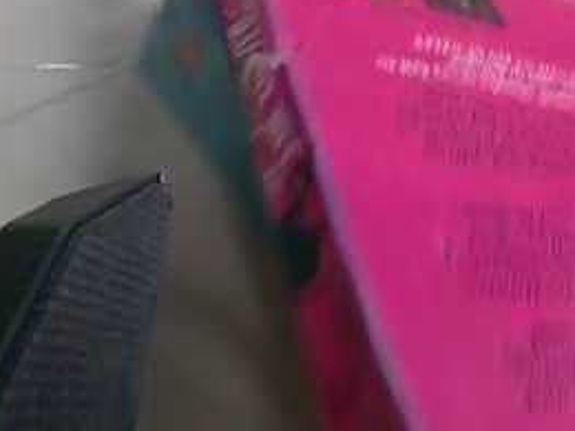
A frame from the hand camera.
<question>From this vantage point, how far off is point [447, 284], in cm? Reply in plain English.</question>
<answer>Its depth is about 17.9 cm.</answer>
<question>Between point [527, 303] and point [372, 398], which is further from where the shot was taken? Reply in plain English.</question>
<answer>Point [527, 303] is further away.</answer>
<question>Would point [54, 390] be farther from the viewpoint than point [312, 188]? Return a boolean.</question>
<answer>False</answer>
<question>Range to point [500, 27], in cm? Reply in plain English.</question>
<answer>27.6 cm.</answer>
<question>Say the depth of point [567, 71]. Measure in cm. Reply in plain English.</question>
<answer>Approximately 27.4 cm.</answer>
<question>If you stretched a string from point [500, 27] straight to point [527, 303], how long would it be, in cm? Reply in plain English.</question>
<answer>Around 12.3 cm.</answer>
